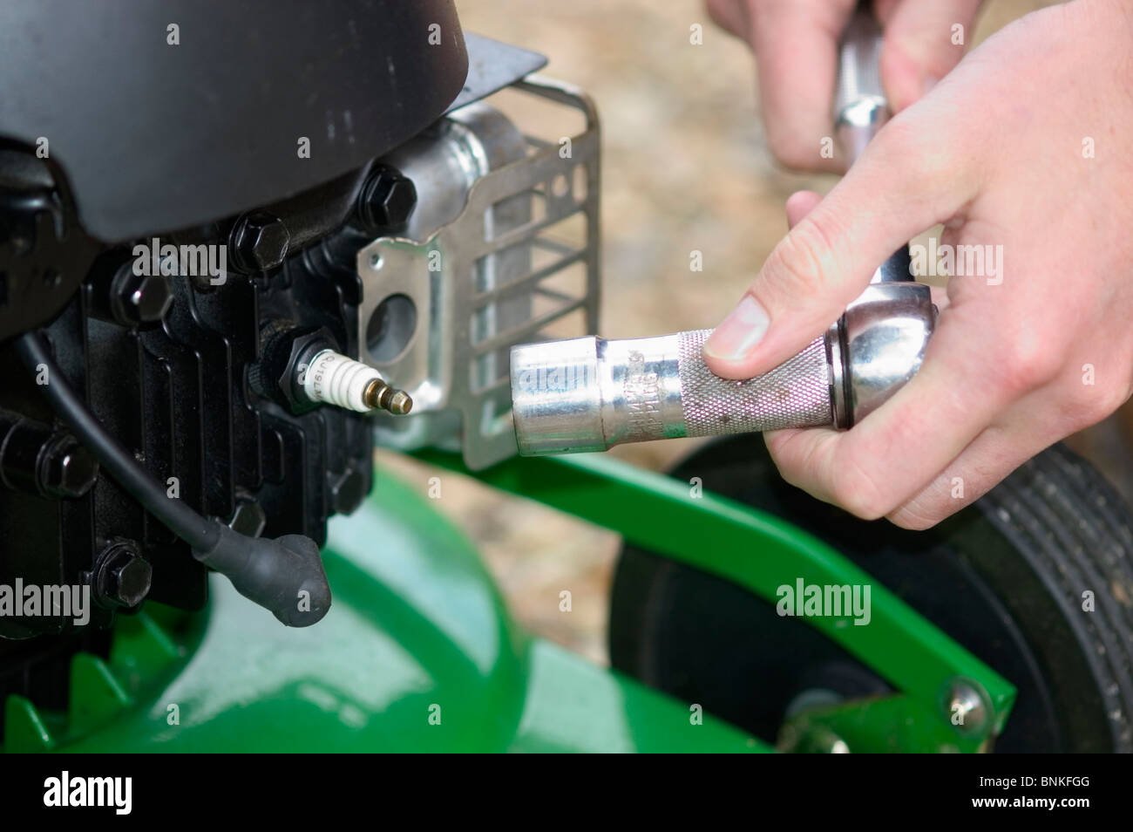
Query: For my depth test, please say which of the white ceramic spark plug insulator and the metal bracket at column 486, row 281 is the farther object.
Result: The metal bracket
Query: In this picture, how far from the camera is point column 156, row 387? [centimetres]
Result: Approximately 47.9cm
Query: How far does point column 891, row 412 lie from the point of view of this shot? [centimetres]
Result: Approximately 46.8cm
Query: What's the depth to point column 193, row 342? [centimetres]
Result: Approximately 48.1cm
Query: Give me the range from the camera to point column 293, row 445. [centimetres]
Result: Approximately 50.8cm
